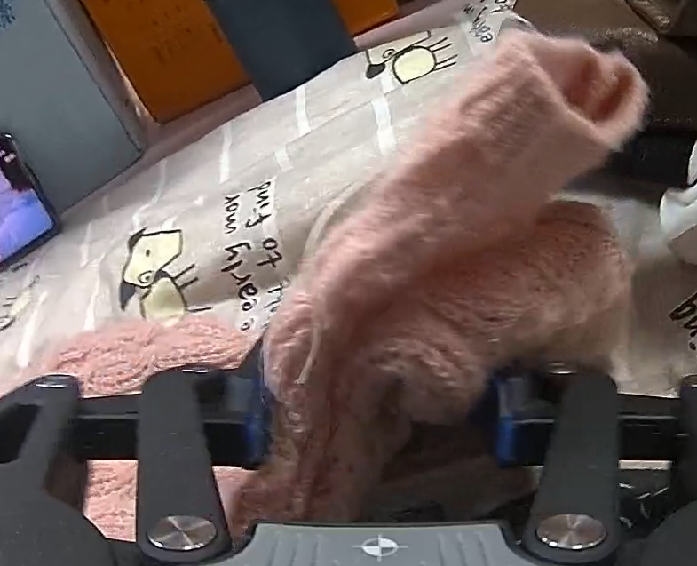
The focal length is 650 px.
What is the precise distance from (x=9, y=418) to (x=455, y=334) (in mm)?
68

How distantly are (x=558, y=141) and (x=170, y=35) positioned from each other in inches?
15.14

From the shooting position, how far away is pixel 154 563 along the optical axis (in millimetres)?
59

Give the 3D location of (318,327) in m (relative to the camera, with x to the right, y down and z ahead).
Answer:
(-0.005, 0.007, 0.104)

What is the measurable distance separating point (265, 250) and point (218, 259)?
0.058 feet

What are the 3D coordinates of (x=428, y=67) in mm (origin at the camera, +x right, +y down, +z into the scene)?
(38, -101, 300)

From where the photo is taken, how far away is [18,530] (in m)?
0.058

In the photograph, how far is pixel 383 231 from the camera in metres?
0.101

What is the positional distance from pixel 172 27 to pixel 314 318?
370 millimetres

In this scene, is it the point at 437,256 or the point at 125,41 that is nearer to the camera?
the point at 437,256

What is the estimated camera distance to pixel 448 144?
95 millimetres

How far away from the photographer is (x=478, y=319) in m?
0.102

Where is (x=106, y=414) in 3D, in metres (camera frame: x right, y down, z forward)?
(-0.034, 0.019, 0.089)

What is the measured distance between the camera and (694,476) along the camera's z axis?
0.069m

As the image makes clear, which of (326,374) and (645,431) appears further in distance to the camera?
(326,374)

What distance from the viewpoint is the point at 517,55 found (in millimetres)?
88

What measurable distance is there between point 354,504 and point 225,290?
12.8 cm

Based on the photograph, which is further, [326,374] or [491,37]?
[491,37]

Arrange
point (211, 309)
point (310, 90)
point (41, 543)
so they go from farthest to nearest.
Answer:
point (310, 90), point (211, 309), point (41, 543)

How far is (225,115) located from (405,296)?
0.338m

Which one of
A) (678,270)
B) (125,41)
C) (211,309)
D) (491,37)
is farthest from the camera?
(125,41)

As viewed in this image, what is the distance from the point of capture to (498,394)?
96mm

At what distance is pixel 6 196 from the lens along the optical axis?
38.0cm
